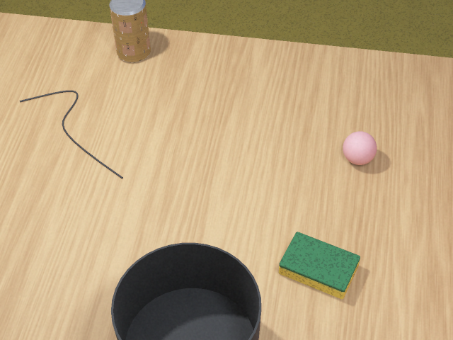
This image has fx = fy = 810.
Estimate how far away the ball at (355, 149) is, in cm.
131.0
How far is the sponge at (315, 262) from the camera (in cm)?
120.9
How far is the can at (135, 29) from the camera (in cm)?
148.1
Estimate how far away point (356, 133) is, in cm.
135.4
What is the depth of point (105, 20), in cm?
261.3
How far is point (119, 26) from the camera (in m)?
1.483
